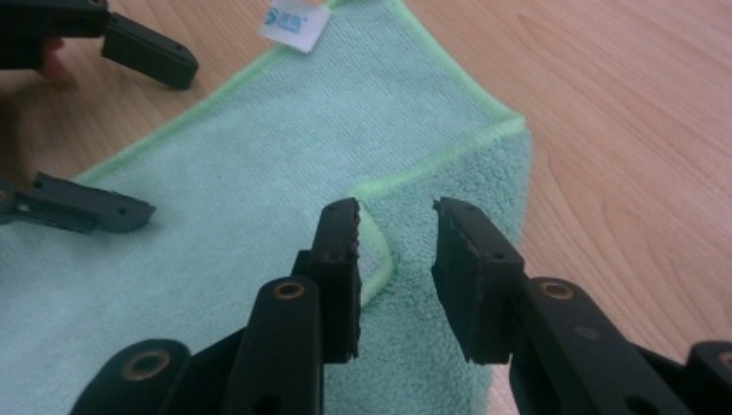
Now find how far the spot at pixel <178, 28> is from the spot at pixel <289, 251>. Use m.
Estimated: 0.160 m.
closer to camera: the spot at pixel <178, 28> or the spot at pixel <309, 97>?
The spot at pixel <309, 97> is closer to the camera.
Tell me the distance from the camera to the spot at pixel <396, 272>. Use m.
Depth: 0.141 m.
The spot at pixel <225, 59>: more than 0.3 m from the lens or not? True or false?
False.
